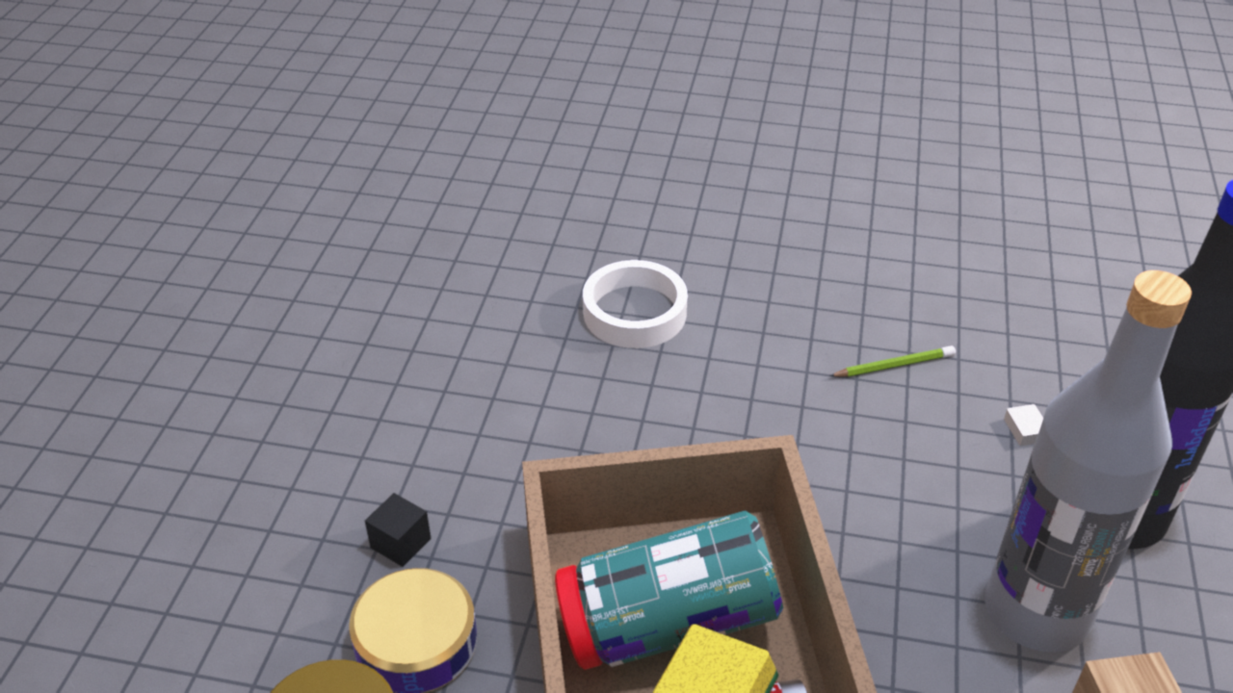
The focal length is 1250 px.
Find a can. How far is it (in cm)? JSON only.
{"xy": [414, 629], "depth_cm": 84.7}
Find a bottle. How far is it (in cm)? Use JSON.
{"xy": [1088, 479], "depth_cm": 75.8}
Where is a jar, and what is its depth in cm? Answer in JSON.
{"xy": [668, 591], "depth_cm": 81.2}
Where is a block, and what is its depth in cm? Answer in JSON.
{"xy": [1024, 423], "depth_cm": 101.9}
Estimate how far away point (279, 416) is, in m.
1.04
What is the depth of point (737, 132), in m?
1.35
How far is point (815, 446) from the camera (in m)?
1.02
